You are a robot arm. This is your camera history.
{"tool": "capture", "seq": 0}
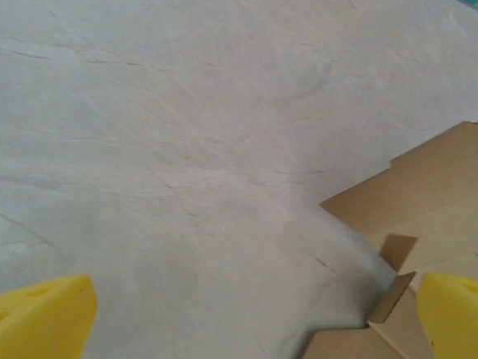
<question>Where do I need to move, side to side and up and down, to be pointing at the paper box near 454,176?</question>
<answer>Right: 92 mm, up: 5 mm</answer>
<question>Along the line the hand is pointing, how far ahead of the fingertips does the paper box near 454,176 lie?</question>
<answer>62 mm</answer>
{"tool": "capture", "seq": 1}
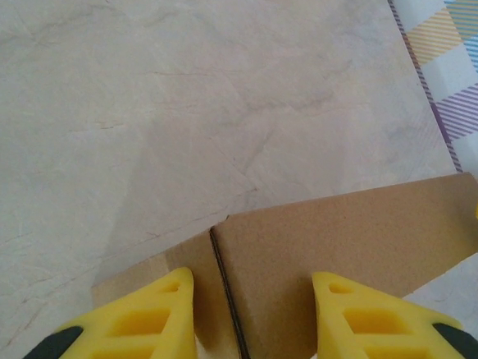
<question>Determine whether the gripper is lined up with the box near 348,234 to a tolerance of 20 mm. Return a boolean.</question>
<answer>False</answer>
